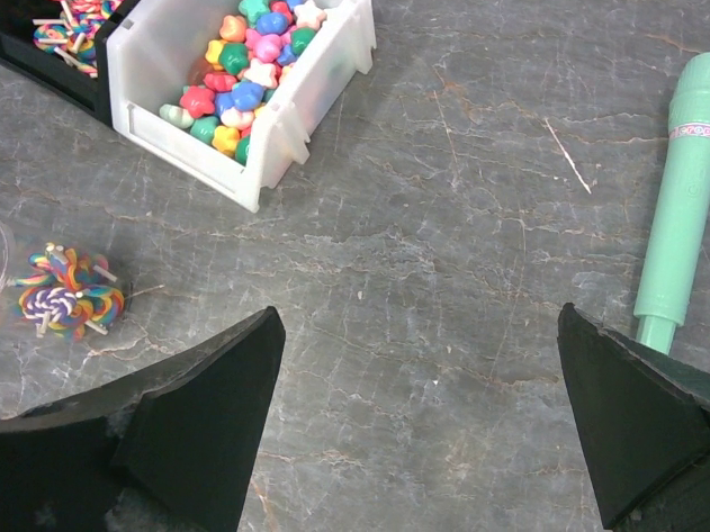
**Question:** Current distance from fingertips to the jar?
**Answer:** 25.1cm from the fingertips.

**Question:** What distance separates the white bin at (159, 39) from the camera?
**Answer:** The depth is 32.3cm.

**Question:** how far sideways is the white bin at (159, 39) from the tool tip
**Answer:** 17.6cm left.

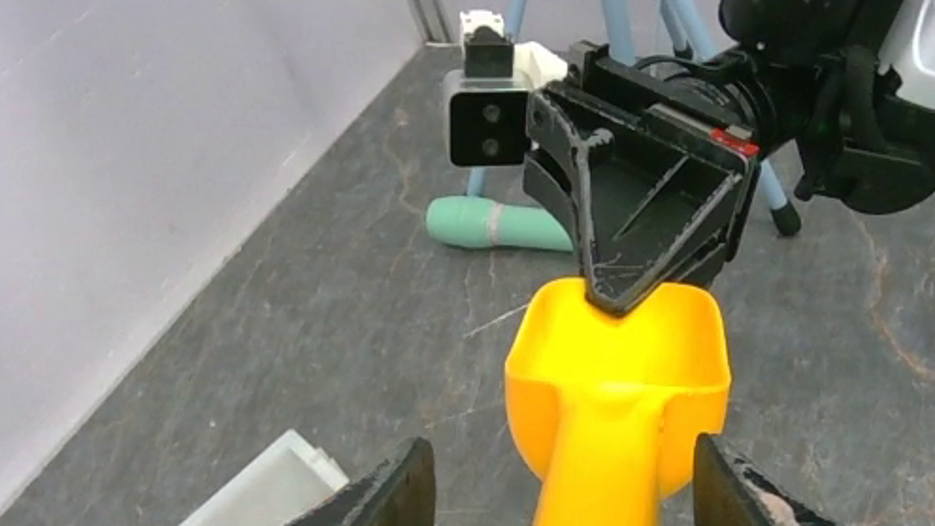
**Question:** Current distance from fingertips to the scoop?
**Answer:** 3.5cm from the fingertips.

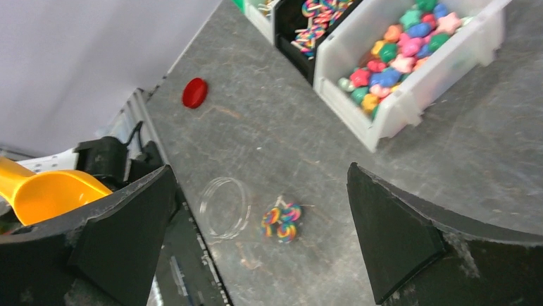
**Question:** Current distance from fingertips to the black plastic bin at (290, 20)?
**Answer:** 35.5cm from the fingertips.

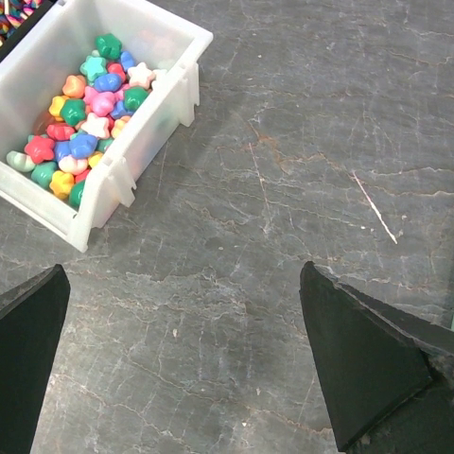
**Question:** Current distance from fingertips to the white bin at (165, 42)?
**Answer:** 23.9cm from the fingertips.

